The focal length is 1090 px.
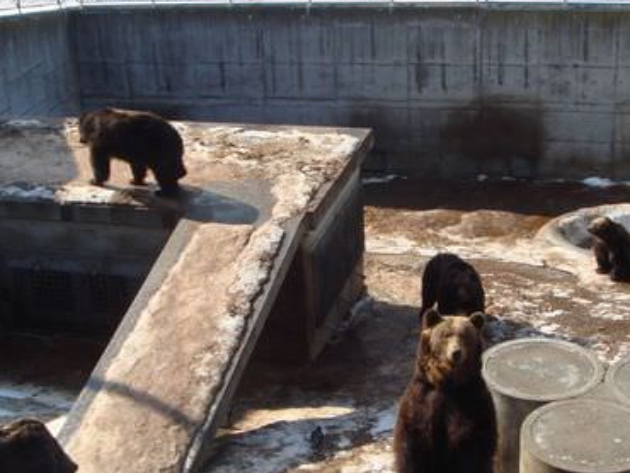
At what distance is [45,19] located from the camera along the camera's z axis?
894 inches

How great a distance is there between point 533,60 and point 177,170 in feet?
34.5

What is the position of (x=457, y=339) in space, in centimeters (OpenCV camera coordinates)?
(81, 59, 619)

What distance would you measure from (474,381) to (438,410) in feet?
0.89

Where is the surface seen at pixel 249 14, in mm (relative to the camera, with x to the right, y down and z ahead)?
(-1346, -4578, 22665)

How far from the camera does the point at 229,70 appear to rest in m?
23.1

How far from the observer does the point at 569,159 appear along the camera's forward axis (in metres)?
21.6

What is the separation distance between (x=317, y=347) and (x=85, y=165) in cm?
383

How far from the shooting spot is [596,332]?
13559 millimetres

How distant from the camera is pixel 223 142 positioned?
14.9 meters

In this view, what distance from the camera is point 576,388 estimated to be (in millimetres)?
7255

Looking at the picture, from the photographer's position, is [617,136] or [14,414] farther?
[617,136]

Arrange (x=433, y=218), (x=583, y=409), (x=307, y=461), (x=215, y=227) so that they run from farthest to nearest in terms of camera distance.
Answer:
1. (x=433, y=218)
2. (x=215, y=227)
3. (x=307, y=461)
4. (x=583, y=409)

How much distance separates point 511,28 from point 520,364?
14.6 meters

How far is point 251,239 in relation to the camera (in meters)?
12.1

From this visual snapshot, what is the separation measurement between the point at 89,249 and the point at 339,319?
3.30m

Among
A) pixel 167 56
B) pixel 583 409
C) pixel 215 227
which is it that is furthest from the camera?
pixel 167 56

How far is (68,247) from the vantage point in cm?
1353

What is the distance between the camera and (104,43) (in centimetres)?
2364

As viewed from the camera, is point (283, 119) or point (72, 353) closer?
point (72, 353)

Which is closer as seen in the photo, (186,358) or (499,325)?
(186,358)

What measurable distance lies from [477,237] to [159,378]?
944 cm

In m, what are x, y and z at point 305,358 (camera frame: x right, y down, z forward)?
(-0.11, 1.47, 13.12)
